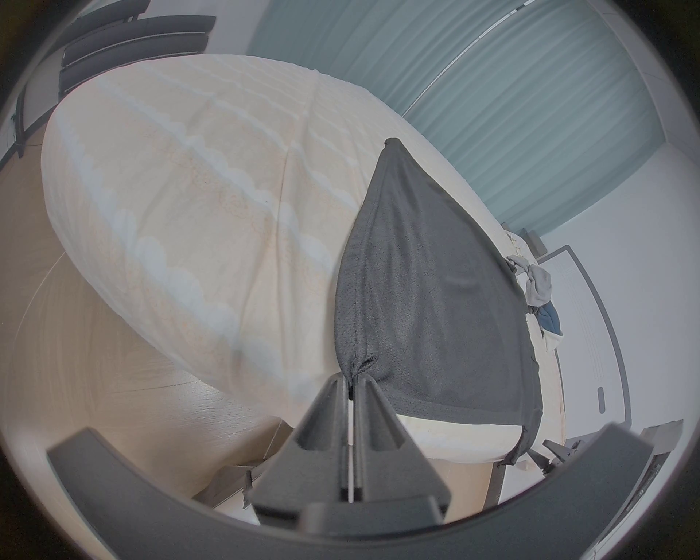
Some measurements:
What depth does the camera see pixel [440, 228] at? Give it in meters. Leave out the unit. 0.255
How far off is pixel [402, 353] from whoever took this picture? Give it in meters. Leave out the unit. 0.126
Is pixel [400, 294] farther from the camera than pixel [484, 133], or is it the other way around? pixel [484, 133]
